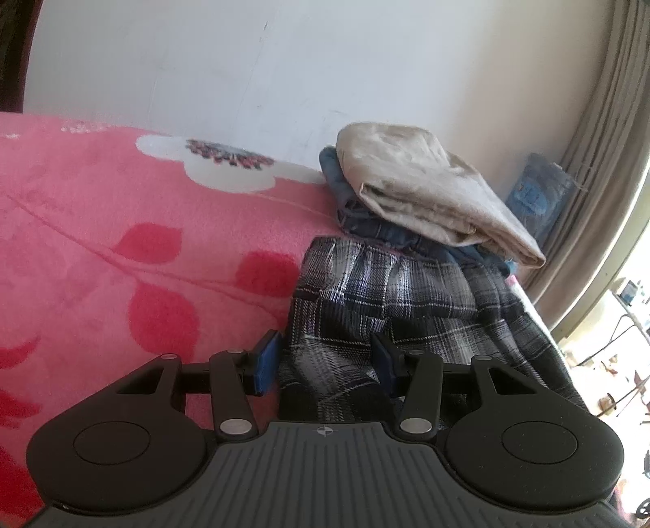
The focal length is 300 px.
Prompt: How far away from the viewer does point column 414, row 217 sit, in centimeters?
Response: 24.8 centimeters, roughly.

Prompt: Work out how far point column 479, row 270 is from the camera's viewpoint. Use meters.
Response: Roughly 0.194 meters from the viewpoint.

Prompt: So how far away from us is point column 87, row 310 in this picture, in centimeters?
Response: Estimated at 11.8 centimeters.

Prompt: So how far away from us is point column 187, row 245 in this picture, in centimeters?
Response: Point column 187, row 245 sits about 19.3 centimeters away.

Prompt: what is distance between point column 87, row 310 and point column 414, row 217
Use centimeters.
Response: Roughly 24.3 centimeters.

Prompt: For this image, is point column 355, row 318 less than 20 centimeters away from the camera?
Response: yep

